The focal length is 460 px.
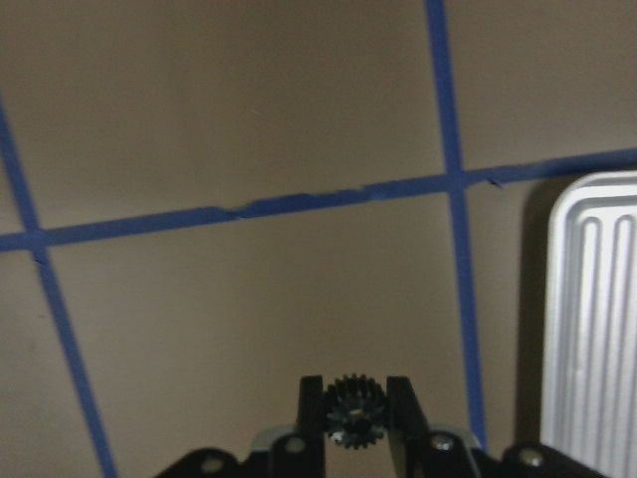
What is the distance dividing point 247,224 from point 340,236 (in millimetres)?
54

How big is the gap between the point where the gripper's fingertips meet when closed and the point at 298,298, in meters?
0.119

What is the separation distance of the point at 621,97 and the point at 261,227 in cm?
20.9

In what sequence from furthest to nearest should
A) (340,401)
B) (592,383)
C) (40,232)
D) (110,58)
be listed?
(592,383) > (40,232) > (110,58) > (340,401)

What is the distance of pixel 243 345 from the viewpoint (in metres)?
0.281

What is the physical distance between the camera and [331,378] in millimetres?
287

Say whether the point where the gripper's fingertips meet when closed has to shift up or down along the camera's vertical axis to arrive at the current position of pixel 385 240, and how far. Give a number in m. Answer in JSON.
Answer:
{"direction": "up", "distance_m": 0.057}

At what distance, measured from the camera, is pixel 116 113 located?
0.247 meters

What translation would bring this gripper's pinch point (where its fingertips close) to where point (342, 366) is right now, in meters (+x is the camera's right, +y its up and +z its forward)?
(0.002, -0.021, 0.125)

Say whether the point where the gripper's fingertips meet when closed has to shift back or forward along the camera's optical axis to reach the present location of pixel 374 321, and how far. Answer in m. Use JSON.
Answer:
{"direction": "forward", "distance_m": 0.118}

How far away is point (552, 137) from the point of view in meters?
0.254

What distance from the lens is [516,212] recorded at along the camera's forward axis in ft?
0.864

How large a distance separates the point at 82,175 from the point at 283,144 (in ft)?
0.368

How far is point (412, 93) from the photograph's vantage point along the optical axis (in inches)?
9.72

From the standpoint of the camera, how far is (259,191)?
0.258 meters

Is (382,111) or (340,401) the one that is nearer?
(340,401)

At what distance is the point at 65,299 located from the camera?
27.2cm

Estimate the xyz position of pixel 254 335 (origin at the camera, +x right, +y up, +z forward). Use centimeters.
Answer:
(-4.0, -5.8, 27.9)

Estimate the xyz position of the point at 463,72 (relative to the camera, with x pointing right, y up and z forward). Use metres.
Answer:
(0.075, 0.088, 0.245)

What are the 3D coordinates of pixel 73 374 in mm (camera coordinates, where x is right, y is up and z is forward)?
(-152, -83, 284)

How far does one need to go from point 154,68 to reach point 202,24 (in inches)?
1.33

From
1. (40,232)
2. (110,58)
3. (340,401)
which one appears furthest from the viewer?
(40,232)

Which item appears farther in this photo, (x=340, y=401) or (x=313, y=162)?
(x=313, y=162)

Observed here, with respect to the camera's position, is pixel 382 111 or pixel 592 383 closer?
pixel 382 111

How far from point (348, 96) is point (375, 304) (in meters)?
0.120

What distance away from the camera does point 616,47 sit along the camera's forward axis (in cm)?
24.3

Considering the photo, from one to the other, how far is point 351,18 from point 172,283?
176 millimetres
